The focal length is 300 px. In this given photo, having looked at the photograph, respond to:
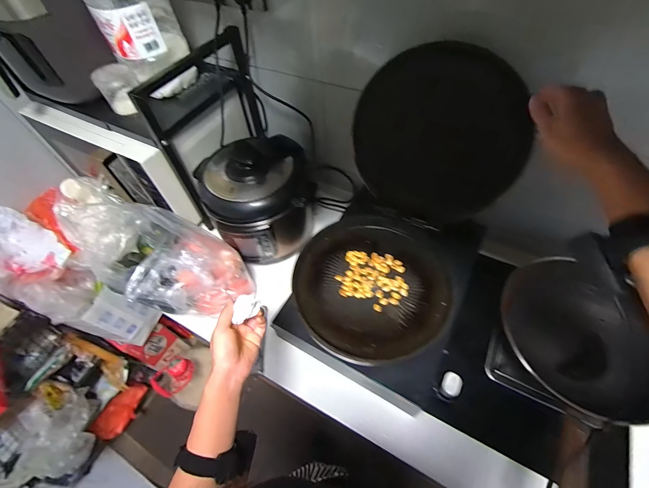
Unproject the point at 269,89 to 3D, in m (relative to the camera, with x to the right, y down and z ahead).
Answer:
(-0.150, -0.425, 0.834)

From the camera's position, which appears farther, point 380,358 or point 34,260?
point 34,260

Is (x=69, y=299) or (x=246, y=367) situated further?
(x=69, y=299)

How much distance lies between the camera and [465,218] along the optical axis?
0.663 meters

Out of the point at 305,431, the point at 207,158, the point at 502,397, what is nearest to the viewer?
the point at 502,397

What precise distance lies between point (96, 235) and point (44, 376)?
54.8cm

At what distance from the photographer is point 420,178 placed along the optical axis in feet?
2.200

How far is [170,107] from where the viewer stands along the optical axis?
78.8 cm

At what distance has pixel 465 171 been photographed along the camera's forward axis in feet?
2.111

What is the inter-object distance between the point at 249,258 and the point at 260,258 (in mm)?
29

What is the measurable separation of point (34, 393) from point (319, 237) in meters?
1.068

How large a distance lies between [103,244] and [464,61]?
2.964 ft

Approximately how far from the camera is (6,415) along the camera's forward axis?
3.120 feet

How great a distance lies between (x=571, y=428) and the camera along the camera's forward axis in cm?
46.2

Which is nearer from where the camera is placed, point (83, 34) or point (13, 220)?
point (83, 34)

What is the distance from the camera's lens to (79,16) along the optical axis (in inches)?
26.28

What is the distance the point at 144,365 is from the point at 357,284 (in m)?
1.079

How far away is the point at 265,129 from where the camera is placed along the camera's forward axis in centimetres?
96.0

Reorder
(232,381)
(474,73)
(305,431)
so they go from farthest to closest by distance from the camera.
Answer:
(305,431)
(474,73)
(232,381)

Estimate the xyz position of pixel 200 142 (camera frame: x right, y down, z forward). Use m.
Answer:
(-0.314, -0.257, 0.772)

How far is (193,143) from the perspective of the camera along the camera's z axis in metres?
0.788

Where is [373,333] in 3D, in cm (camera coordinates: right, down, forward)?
(9.6, 17.5, 59.4)

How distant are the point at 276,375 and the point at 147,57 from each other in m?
0.790
